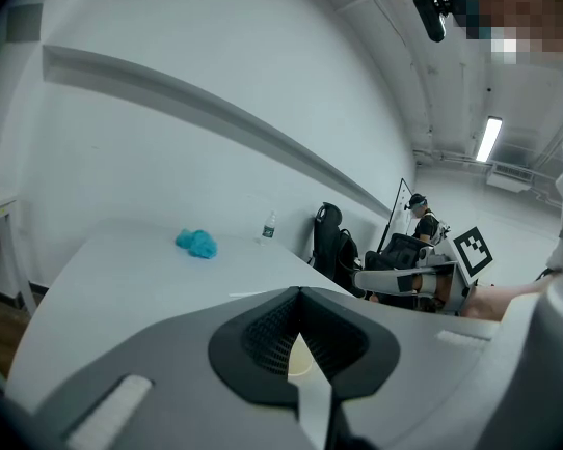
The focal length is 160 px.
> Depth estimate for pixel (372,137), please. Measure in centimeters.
Maybe 156.1 centimeters.
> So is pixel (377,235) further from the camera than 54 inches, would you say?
Yes
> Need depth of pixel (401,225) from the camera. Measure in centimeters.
Depth: 194.3 centimeters.
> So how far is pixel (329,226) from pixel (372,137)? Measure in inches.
approx 52.2 inches
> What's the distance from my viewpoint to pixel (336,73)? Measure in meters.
The camera is 0.987 meters from pixel (336,73).
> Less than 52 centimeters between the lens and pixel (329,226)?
No
